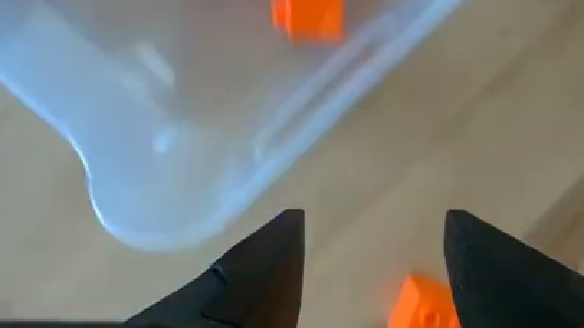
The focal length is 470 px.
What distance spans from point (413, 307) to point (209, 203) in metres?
0.106

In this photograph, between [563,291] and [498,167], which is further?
[498,167]

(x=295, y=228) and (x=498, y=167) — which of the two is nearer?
(x=295, y=228)

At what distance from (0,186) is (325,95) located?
144mm

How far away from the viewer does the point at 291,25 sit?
0.160 metres

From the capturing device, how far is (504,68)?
19.7 cm

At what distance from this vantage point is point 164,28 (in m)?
0.192

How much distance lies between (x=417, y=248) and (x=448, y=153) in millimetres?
48

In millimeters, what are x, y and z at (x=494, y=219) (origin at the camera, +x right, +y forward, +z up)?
(98, 217, -27)

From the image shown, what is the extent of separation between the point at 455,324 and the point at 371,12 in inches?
5.78

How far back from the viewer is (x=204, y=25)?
0.192m

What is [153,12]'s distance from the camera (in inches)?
7.49

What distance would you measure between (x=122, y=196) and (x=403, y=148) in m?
0.125

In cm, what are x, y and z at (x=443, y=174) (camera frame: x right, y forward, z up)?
(7.0, 21.0, -0.5)

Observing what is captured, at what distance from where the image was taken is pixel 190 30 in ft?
0.632

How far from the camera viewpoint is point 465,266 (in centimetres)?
9.0

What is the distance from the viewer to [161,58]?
196mm

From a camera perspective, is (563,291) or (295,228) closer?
(563,291)

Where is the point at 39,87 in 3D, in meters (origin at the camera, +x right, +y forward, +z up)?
(-0.102, 0.198, 0.031)

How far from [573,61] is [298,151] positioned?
13.1 cm

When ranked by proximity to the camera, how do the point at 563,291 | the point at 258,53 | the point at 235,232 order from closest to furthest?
the point at 563,291
the point at 258,53
the point at 235,232

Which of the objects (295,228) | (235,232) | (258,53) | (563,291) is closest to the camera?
(563,291)

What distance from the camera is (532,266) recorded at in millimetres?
74
